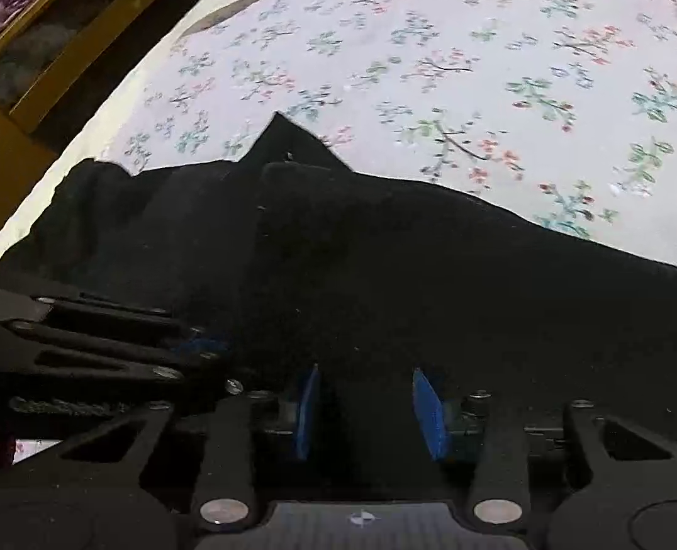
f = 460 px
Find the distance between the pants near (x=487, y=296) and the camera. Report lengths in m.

about 0.152 m

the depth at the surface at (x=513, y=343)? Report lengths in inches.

about 5.7 in

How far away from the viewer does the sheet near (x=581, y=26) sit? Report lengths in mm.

about 268 mm

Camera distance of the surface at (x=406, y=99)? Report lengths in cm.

about 29.9 cm

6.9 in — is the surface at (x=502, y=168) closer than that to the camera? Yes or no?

no

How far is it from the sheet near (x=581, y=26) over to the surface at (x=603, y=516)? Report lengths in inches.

about 13.2 in

